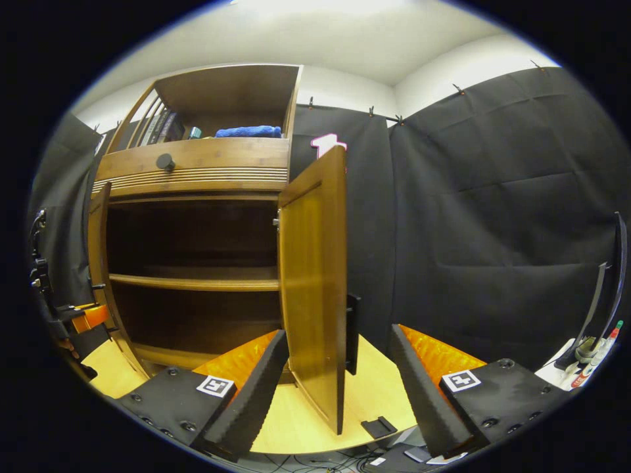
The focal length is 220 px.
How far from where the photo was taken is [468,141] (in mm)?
749

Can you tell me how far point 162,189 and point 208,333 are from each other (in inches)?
26.42

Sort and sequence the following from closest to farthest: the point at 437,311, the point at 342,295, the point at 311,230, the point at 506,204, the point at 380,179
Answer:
the point at 342,295 < the point at 311,230 < the point at 506,204 < the point at 437,311 < the point at 380,179

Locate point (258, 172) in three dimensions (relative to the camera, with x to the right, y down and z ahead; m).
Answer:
(-0.135, -0.170, 0.463)

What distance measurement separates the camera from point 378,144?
1207mm

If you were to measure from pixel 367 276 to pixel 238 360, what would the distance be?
3.492 feet

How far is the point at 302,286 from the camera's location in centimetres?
32.1

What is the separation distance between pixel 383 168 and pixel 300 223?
108.2 cm

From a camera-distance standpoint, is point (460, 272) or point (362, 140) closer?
point (460, 272)

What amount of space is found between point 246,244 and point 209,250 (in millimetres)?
164

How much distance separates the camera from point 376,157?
1.194m

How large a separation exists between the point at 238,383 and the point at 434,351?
0.109 meters

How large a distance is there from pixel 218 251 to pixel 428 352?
33.48 inches

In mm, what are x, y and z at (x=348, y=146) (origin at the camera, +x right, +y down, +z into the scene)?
(185, -618, 1152)

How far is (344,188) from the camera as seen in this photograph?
20.1cm

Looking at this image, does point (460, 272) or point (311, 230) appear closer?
point (311, 230)

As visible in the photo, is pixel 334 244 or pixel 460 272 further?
pixel 460 272

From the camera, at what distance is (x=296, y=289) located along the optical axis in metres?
0.352

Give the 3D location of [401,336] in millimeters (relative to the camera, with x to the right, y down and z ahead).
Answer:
(58, 78, 122)

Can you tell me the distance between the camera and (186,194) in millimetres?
417

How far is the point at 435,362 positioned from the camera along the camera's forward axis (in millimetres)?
79

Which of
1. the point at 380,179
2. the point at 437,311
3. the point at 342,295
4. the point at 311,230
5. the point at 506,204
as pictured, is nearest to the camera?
the point at 342,295

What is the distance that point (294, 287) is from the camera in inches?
14.34
